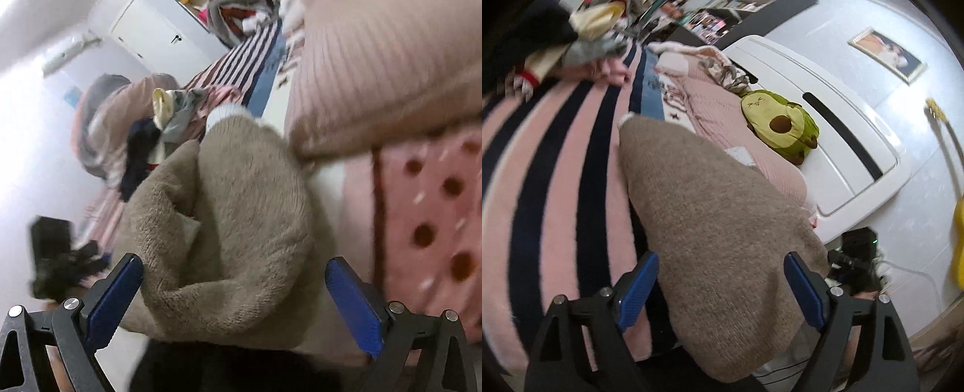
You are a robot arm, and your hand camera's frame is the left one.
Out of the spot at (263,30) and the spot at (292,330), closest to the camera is the spot at (292,330).
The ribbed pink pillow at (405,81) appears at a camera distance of 12.4 cm.
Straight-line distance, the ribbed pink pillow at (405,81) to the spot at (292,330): 20.9 cm.
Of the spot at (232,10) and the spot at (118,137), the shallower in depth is the spot at (118,137).
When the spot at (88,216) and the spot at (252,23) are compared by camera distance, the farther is the spot at (252,23).
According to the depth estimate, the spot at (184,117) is 56.0 cm from the camera.
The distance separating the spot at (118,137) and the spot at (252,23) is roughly 154.1 cm.
